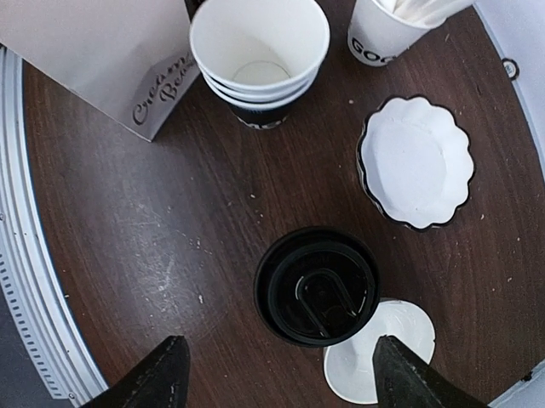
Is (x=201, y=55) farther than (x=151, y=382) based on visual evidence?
Yes

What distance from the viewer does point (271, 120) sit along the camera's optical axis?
9.83 inches

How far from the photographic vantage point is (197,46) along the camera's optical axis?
0.524ft

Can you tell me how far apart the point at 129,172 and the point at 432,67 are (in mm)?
392

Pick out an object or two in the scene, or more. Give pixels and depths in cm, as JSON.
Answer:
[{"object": "takeout coffee", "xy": [317, 285], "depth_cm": 17.8}]

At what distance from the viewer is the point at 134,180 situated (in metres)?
0.293

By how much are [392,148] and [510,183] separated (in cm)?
20.4

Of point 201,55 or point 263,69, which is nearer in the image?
point 201,55

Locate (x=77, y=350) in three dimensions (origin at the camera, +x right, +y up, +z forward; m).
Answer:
(-0.264, -0.198, 0.285)

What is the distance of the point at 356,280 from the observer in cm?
17.8

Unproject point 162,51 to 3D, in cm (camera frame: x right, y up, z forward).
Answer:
(-9.6, 12.6, 20.7)

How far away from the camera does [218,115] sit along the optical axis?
0.298 meters

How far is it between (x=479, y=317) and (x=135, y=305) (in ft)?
1.446

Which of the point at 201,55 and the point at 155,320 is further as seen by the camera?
the point at 155,320

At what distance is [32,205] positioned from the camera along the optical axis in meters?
0.286

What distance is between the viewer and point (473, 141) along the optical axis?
0.311m

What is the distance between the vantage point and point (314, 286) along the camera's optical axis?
0.178 metres

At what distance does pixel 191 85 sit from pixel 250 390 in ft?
1.188
